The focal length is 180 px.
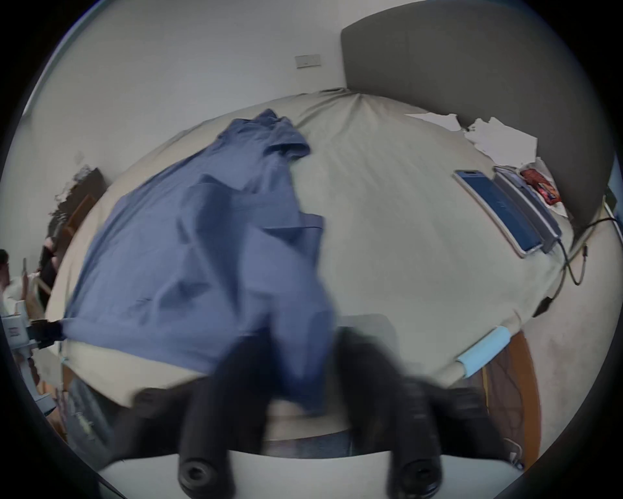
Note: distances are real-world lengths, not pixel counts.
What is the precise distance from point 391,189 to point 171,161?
23.97 inches

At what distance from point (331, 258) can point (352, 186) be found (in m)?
0.10

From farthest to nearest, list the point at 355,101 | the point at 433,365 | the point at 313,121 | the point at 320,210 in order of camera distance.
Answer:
1. the point at 355,101
2. the point at 313,121
3. the point at 320,210
4. the point at 433,365

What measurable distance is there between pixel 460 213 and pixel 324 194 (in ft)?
0.52

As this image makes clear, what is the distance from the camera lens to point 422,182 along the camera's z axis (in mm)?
196

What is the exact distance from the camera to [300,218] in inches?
6.86

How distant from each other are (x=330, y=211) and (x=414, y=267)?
9.6cm

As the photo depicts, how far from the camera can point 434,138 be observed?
11.43 inches

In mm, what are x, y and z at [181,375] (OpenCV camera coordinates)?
(-106, 102, 101)

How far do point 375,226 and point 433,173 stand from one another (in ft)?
0.48

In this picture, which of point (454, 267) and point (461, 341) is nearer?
point (461, 341)

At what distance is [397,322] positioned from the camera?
110mm

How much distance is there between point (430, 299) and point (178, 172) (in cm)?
50.2

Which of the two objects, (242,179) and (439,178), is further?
(242,179)

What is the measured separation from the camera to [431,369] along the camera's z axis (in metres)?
0.09

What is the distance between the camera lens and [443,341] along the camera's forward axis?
94 millimetres

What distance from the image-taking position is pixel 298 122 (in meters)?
0.39

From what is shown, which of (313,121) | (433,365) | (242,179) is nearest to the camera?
(433,365)

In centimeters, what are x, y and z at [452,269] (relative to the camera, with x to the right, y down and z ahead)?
(11.8, 1.6, 12.5)

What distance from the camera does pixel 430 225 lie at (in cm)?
15.5

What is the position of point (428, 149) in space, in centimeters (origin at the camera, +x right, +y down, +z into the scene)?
(20.7, -17.8, 25.4)

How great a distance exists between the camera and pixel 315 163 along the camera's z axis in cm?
24.2

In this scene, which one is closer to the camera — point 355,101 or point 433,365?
point 433,365
